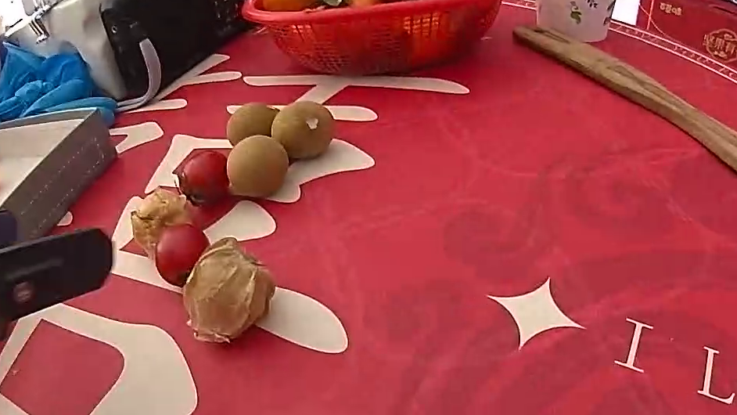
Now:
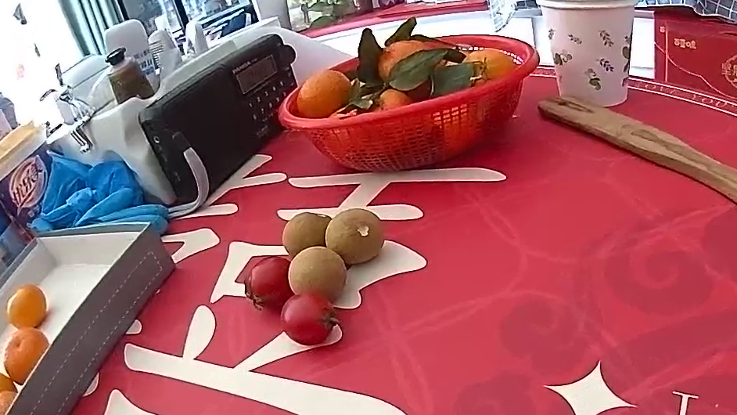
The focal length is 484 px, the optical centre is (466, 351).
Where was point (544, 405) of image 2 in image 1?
[484, 316]
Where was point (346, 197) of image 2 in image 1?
[301, 95]
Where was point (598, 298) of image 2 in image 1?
[553, 215]
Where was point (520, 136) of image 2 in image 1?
[491, 57]
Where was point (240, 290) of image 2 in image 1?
[176, 181]
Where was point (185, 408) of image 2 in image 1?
[105, 300]
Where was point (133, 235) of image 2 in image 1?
[77, 121]
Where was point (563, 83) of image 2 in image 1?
[542, 14]
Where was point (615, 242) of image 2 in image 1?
[577, 164]
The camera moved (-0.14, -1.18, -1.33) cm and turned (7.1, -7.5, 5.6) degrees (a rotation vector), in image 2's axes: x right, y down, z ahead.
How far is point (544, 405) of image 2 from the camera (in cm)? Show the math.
In image 1: (484, 316)
Lens distortion: small
With the camera's turn undone = (484, 316) rotated by (-7.1, 7.5, -5.6) degrees = (547, 371)
Disparity in y = 371 - 405 = -34 px
Pixels from centre = 371 - 351 = 20 px
Depth = (focal length * move down - pixels from centre * move ahead) / disparity = (484 * (-1.18) - 20 * (-1.33)) / (-34) = (-571.12 - (-26.6)) / (-34) = -544.52 / (-34) = 16.0 cm
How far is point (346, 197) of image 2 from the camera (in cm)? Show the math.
In image 1: (301, 95)
Lens distortion: too large to triangulate
Estimated depth ~ 26.8 cm
